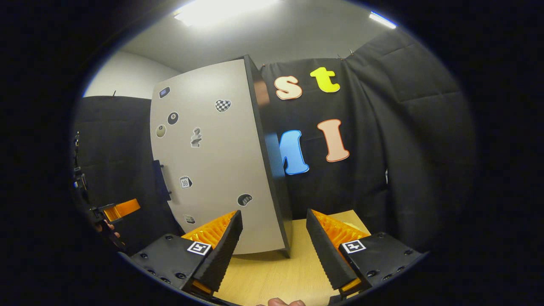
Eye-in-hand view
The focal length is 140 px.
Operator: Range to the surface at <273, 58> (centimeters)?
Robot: Estimated at 93.7 cm.
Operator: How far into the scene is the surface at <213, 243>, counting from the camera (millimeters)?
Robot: It's 76 mm away.
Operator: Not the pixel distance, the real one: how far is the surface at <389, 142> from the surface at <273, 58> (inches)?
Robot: They're about 47.5 in apart.
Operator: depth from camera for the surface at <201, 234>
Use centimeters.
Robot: Its depth is about 8.5 cm.
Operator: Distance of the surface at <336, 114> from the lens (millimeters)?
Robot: It's 854 mm away.
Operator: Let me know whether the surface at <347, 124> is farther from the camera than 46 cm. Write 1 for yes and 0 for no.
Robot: 1
